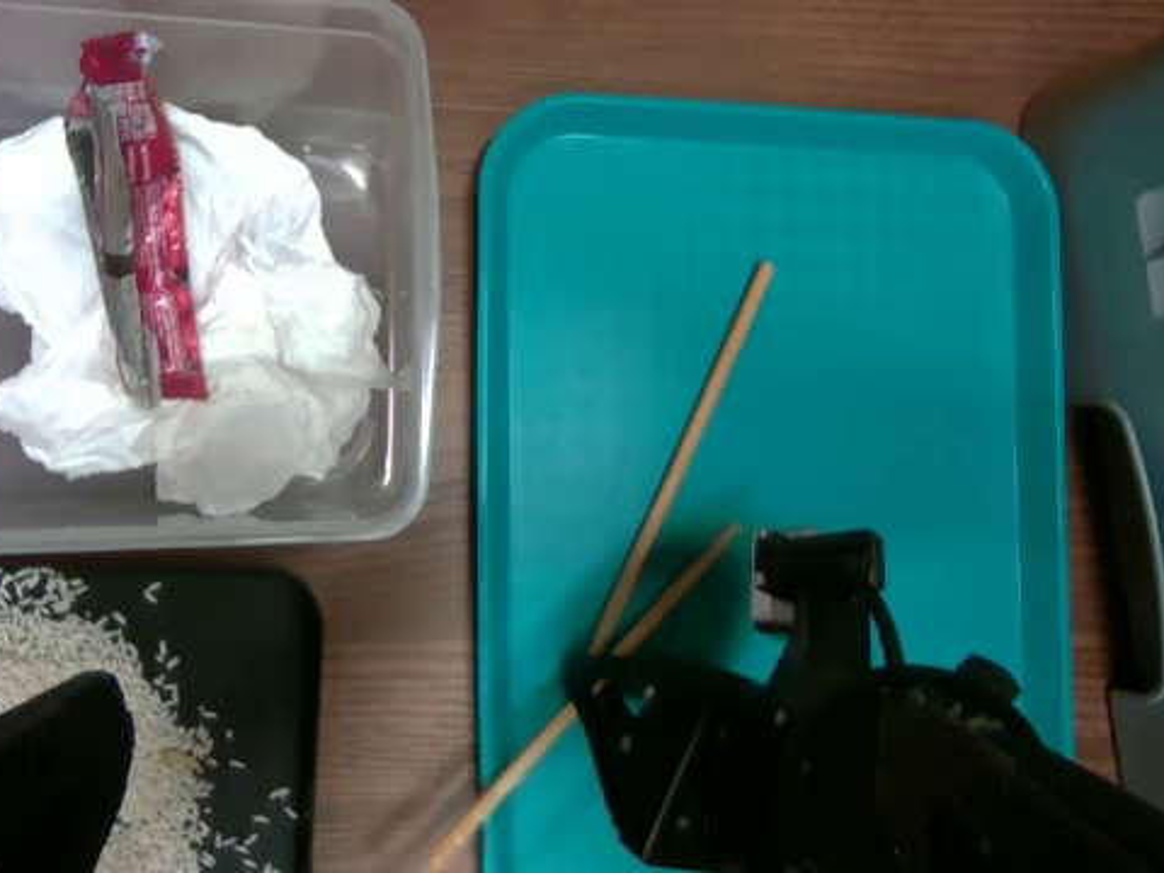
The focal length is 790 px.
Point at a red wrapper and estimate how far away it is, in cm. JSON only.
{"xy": [141, 197], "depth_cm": 27.0}
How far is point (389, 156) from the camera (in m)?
0.363
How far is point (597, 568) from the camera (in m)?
0.378
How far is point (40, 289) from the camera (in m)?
0.325
